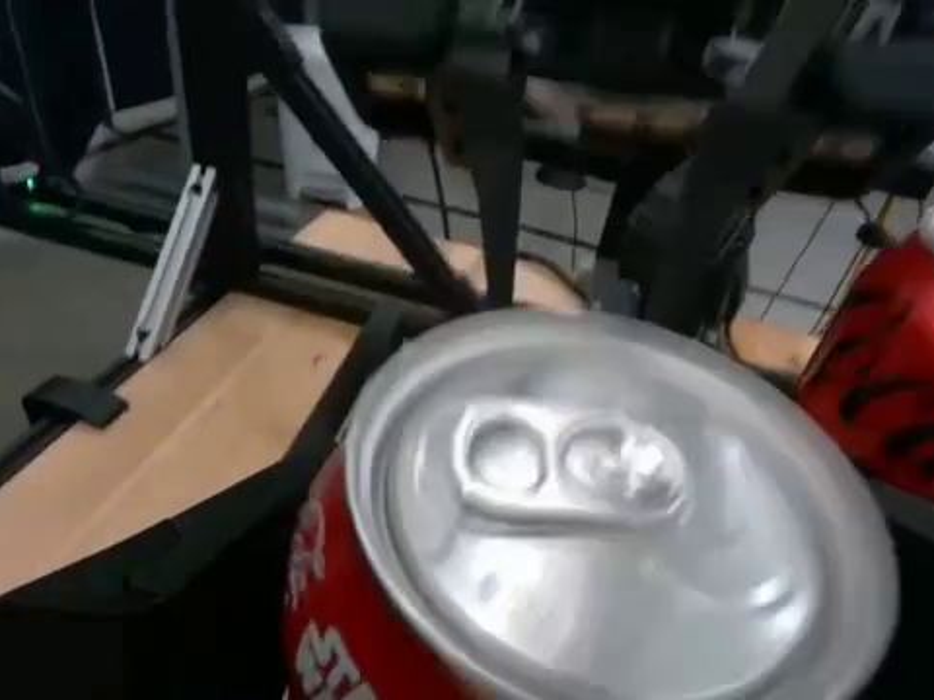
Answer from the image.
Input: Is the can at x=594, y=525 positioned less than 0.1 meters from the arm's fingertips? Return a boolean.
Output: true
